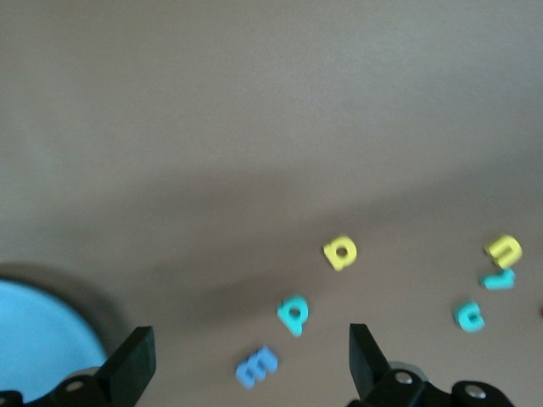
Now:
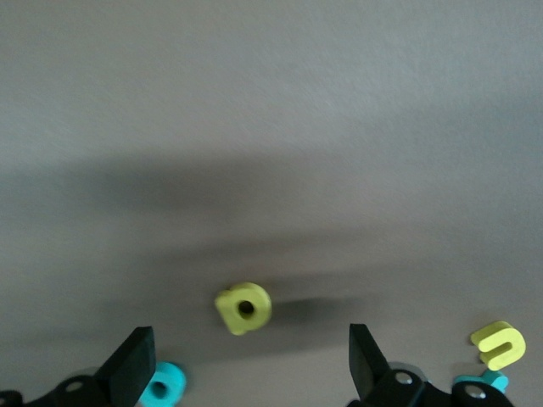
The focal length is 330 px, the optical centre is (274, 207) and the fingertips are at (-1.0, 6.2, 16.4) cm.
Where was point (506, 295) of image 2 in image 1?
[501, 216]
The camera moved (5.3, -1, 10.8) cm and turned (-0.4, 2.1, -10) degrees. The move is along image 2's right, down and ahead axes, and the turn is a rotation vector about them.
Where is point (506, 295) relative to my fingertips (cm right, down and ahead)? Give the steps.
In image 1: (501, 216)
Lens distortion: small
Corrected for the turn = (501, 216) rotated by (0.4, -2.1, 10) degrees = (479, 251)
Parallax in y = 251 - 295 = -44 px
Pixels from centre = 251 - 207 = 44 px
Depth = (focal length * move down - pixels from centre * move ahead) / parallax = (330 * (-1) - 44 * 10.8) / (-44) = (-330 - 475.2) / (-44) = -805.2 / (-44) = 18.3 cm
Right of the camera ≈ 13.0 cm
Down from the camera ≈ 5.0 cm
From the fingertips = (right, down, depth) - fingertips = (13.0, 5.0, 18.3) - (-1.0, 6.2, 16.4) = (14.0, -1.2, 1.9) cm
Between the fingers? no
